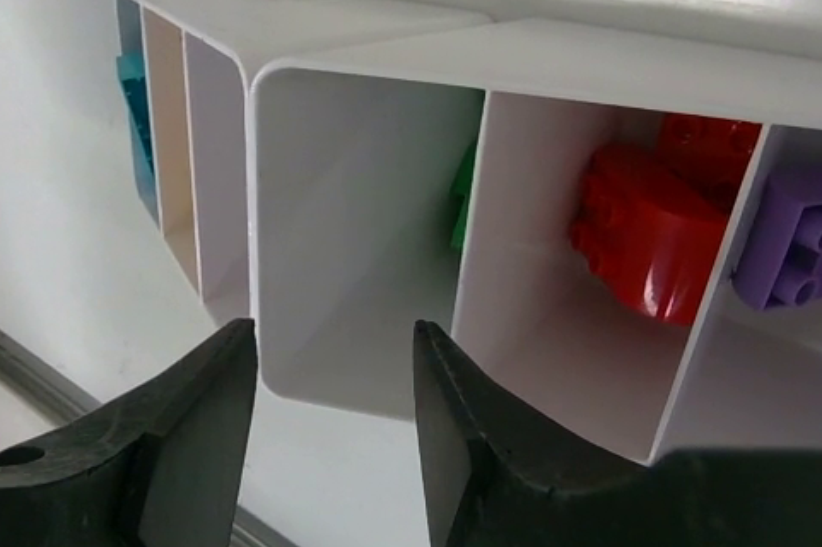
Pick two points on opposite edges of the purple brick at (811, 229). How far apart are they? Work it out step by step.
True size ≈ 3.5 cm
Edge pixels: (811, 164), (811, 299)
Size in pixels = 299 - 164 = 135 px
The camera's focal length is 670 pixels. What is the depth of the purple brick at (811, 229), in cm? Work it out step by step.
Distance = focal length × true size / size in pixels = 670 × 3.5 / 135 = 17.4 cm
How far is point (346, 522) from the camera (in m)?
0.425
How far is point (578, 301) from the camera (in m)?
0.234
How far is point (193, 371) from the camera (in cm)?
10.8
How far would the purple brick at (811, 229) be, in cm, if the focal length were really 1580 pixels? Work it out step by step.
Distance = focal length × true size / size in pixels = 1580 × 3.5 / 135 = 41.0 cm
